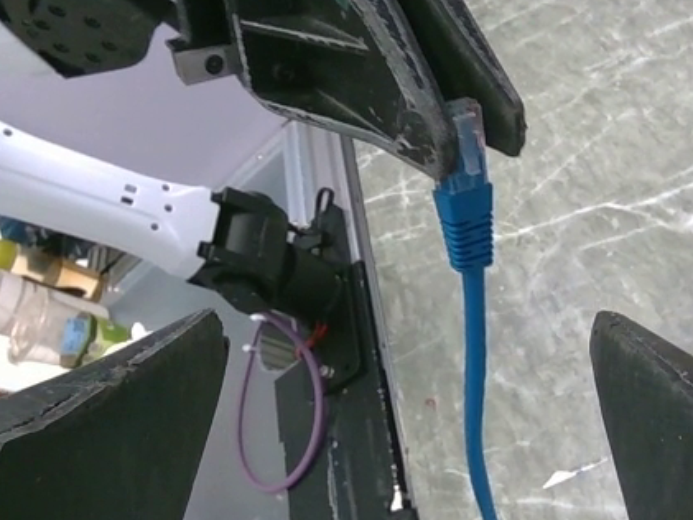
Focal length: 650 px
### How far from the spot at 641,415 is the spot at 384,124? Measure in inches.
3.6 inches.

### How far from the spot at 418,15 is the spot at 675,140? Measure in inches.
13.4 inches.

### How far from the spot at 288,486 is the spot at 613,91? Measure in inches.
16.7 inches.

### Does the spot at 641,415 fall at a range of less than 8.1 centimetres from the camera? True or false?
False.

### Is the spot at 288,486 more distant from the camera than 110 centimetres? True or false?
False.

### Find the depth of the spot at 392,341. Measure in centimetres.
55.4 centimetres.

